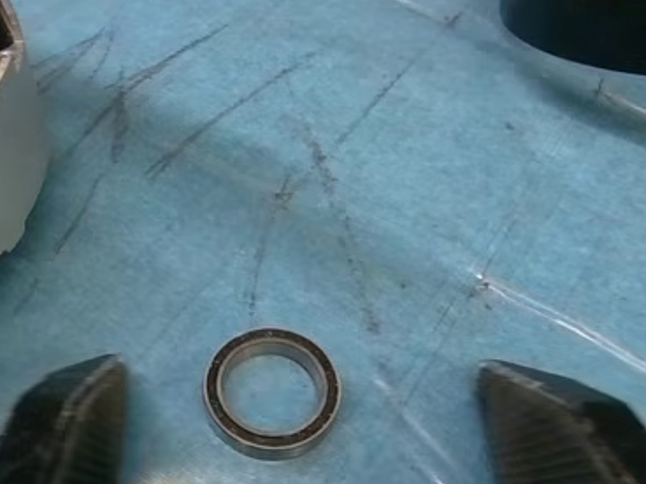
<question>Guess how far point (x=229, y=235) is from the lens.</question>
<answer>4.8 in.</answer>
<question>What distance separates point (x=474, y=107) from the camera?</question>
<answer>6.0 in.</answer>
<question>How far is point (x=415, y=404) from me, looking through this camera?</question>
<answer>4.1 in.</answer>
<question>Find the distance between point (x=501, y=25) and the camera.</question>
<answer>6.8 in.</answer>
